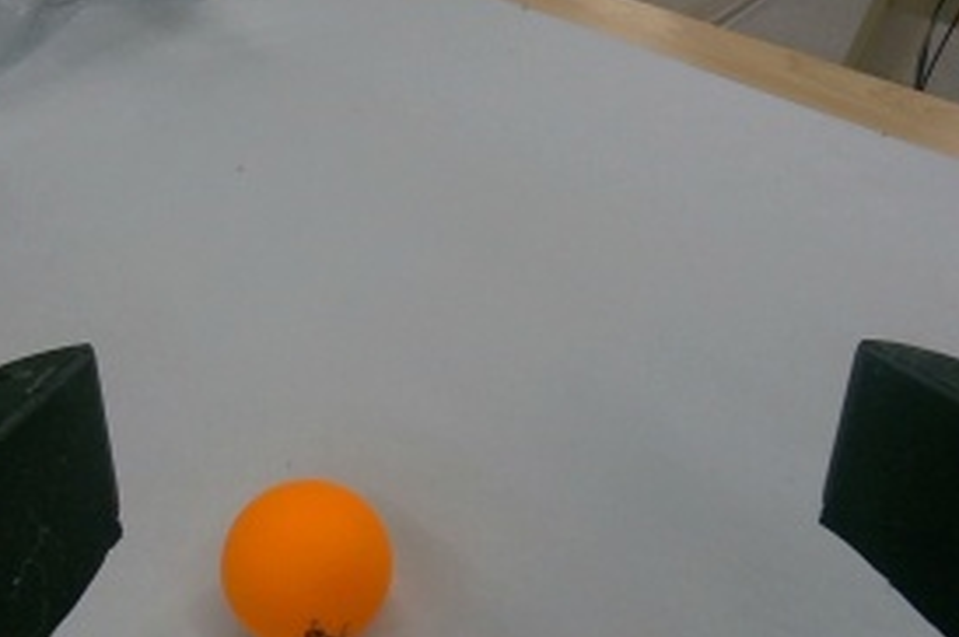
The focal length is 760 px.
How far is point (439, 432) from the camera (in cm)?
23.1
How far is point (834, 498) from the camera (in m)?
0.091
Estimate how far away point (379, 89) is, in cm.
36.5
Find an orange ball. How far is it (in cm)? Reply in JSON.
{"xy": [306, 554], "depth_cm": 16.8}
